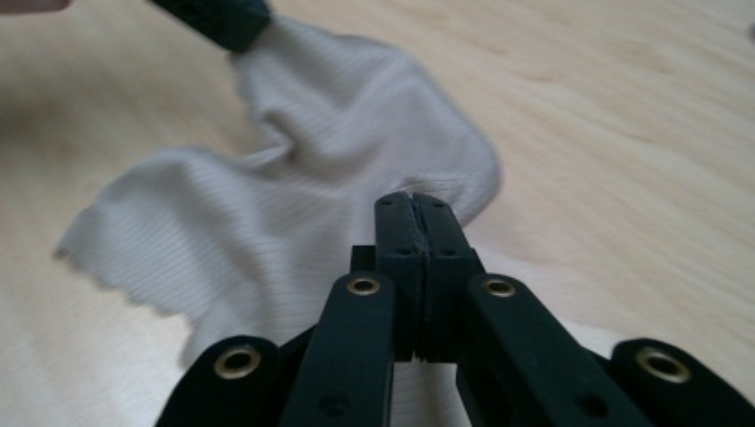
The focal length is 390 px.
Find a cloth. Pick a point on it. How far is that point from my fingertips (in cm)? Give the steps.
Where the fingertips would meet: pixel (407, 235), depth ≈ 11.2 cm
Cloth: pixel (218, 233), depth ≈ 15.4 cm
Forward = object depth − fingertip depth = 15.4 − 11.2 = 4.2 cm
Right of the fingertips ≈ -7.2 cm
Down from the fingertips ≈ 0.2 cm
Distance = √(forward² + right² + down²) = √(4.2² + (-7.2)² + 0.2²) = 8.3 cm
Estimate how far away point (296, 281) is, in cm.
14.0
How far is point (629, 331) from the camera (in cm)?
15.2
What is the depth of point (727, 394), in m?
0.05
